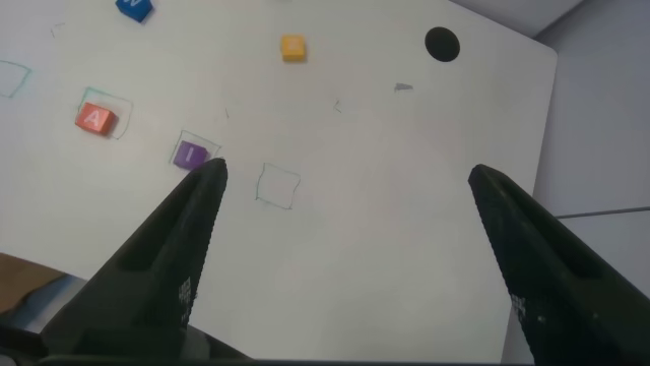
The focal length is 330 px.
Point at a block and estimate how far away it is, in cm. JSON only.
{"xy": [95, 118], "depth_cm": 38.2}
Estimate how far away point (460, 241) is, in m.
0.458
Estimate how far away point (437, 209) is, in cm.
46.0
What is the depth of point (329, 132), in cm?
45.0
